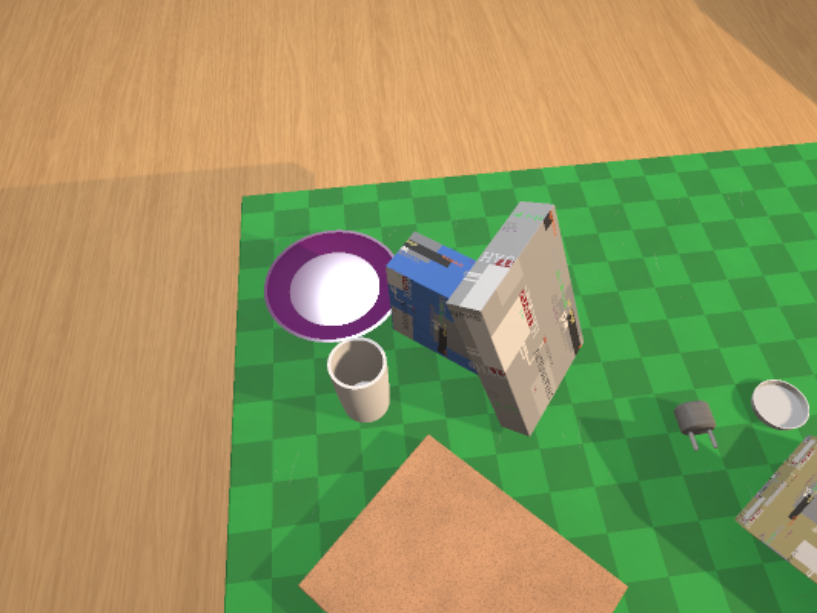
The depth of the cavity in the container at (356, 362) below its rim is 80mm.
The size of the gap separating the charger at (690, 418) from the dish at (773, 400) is 50mm.
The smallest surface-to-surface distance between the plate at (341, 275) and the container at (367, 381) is 44mm.
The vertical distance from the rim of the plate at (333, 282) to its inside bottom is 9mm.
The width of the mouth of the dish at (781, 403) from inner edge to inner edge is 51mm.
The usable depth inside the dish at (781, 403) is 7mm.
